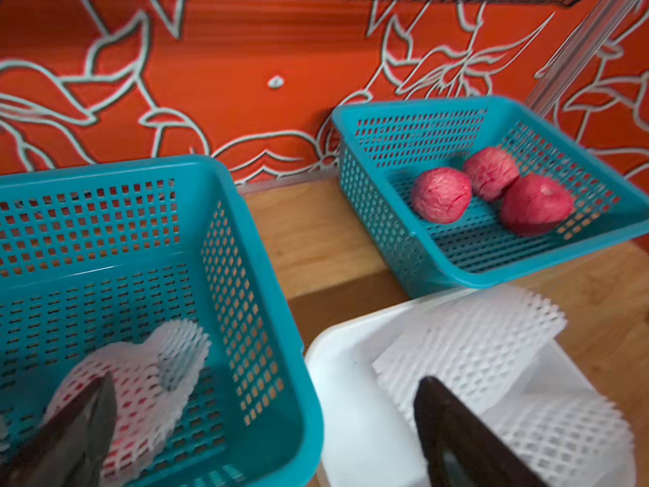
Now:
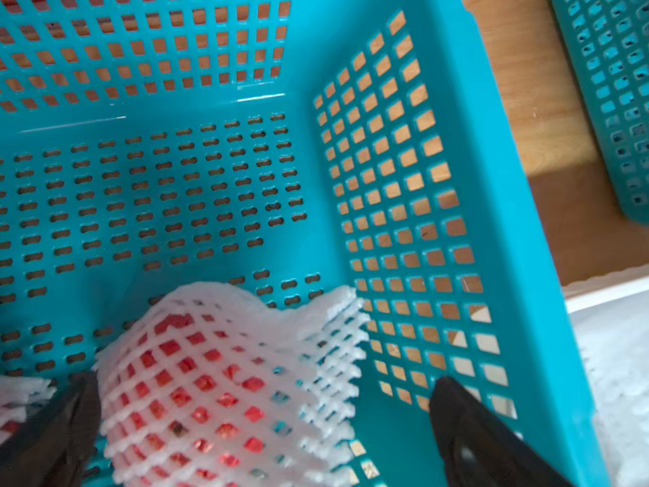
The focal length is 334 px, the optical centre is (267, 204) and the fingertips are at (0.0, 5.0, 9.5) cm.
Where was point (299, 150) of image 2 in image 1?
[194, 281]
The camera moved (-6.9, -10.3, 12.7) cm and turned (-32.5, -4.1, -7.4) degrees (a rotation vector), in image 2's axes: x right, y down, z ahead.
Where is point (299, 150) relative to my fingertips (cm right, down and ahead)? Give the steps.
In image 1: (194, 281)
Lens distortion: small
Corrected for the turn = (194, 281) rotated by (32.5, 4.1, 7.4) degrees = (220, 77)
Shift in x = 220 - 299 = -79 px
Pixels from centre = 220 - 267 = -47 px
Depth = (focal length * move right - pixels from centre * move ahead) / shift = (334 * (-6.9) - (-47) * 12.7) / (-79) = (-2304.6 - (-596.9)) / (-79) = -1707.7 / (-79) = 21.6 cm
Right of the camera ≈ 2.0 cm
Down from the camera ≈ -3.3 cm
From the fingertips = (right, down, depth) - fingertips = (2.0, -3.3, 21.6) - (0.0, 5.0, 9.5) = (2.0, -8.3, 12.1) cm
Between the fingers? no
